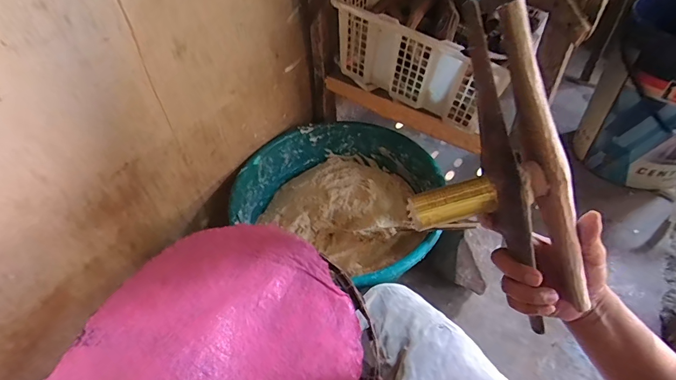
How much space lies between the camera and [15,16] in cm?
44.3

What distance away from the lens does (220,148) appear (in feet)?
2.568

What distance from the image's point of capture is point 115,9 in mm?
525

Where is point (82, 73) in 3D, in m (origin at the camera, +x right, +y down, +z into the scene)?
(-0.347, -0.158, 0.522)

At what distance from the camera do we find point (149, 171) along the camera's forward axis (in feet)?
2.203

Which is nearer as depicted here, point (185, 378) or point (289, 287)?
point (185, 378)

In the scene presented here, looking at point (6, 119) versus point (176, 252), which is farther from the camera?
point (176, 252)

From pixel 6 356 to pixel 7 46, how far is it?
0.458 m

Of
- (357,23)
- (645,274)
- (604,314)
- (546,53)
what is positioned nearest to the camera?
(604,314)

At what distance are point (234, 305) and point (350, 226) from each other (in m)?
0.373

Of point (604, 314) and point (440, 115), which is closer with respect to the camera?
point (604, 314)

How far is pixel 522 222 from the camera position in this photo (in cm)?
33.5

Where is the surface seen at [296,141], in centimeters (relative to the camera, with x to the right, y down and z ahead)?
(-10.0, -11.7, 92.2)

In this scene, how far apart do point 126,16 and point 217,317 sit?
1.422 ft

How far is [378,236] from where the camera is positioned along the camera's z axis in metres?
0.750

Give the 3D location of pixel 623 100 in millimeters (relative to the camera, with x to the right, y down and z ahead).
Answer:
(633, -198, 854)

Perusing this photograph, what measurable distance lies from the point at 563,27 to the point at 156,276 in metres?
0.676

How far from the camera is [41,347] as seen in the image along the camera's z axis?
63.2 cm

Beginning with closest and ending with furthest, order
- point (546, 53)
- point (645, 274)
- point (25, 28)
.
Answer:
1. point (25, 28)
2. point (546, 53)
3. point (645, 274)

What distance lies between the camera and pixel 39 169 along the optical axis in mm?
528

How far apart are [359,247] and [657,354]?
18.28 inches

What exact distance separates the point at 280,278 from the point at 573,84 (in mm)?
1230

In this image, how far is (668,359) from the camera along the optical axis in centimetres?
37.8
